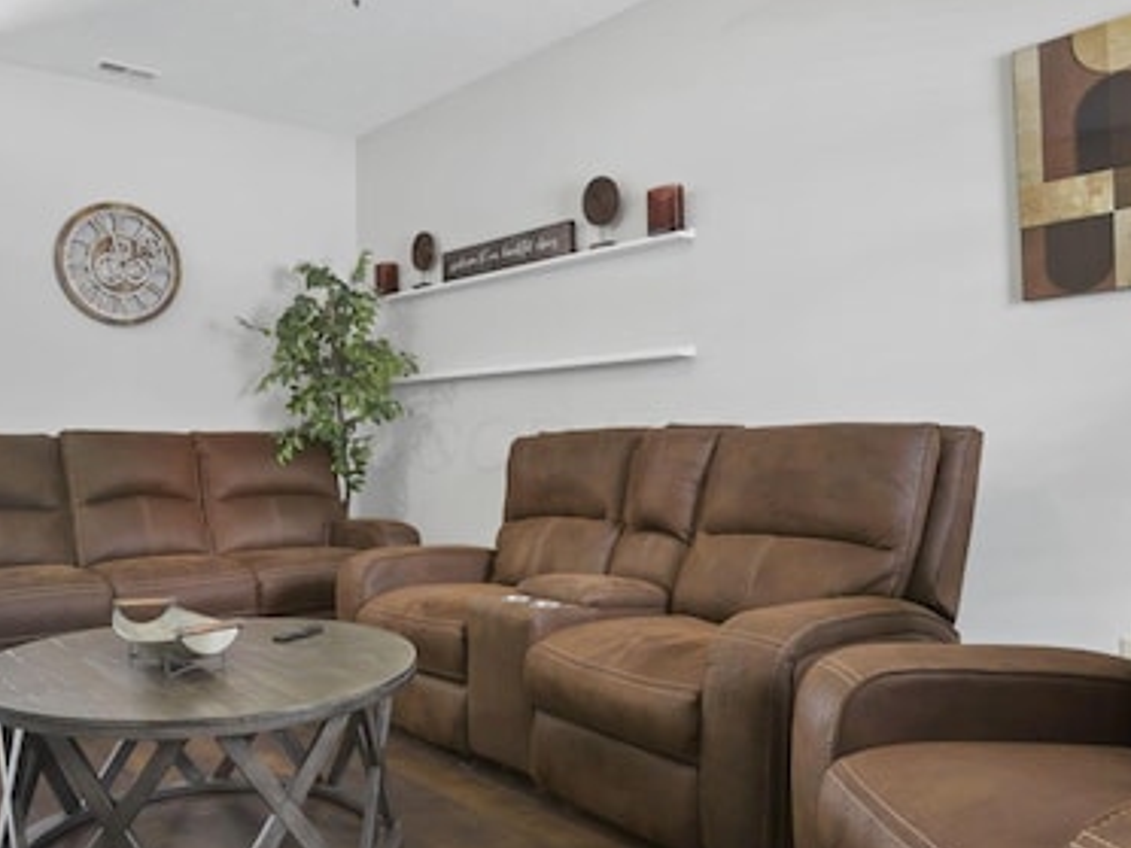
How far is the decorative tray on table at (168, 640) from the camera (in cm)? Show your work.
Opposite edges: (111, 610), (228, 651)
Actual size ≈ 28.2 cm
Apparent size = √((228 - 111)² + (651 - 610)²) = 124 px
Focal length ≈ 940 px
Distance from the camera = focal length · actual size / apparent size = 940 · 28.2 / 124 = 213.8 cm
